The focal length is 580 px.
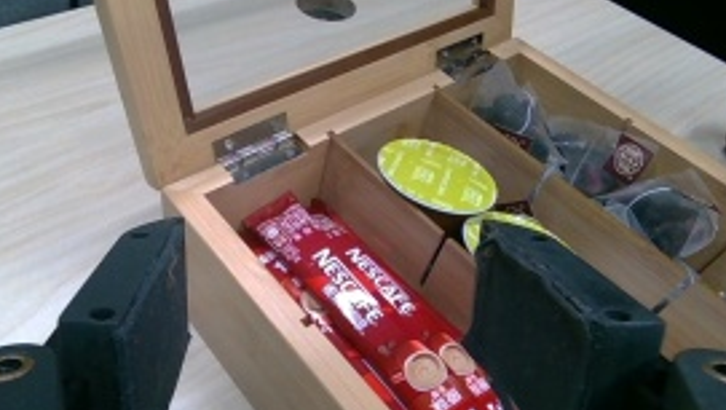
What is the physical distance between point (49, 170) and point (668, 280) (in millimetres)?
309

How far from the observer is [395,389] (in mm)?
206

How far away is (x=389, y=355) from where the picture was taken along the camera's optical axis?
211 millimetres

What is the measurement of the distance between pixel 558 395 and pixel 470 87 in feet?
0.809

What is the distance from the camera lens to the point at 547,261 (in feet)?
0.303

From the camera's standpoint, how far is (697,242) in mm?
278

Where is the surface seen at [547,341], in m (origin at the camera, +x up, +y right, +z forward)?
(-0.019, 0.026, 0.085)

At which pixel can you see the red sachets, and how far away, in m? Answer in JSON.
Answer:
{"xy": [360, 298], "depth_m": 0.224}

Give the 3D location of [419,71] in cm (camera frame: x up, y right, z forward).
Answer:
(6.7, 2.7, 30.3)

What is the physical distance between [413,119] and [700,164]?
0.442 ft

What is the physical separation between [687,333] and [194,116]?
0.217 m

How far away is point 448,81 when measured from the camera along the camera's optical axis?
306 mm

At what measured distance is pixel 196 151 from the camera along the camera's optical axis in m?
0.229

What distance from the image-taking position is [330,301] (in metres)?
0.225

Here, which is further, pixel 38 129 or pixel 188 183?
pixel 38 129

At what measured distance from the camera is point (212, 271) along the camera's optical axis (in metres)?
0.214

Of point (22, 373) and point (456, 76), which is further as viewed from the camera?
point (456, 76)

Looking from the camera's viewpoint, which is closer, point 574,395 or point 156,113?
point 574,395
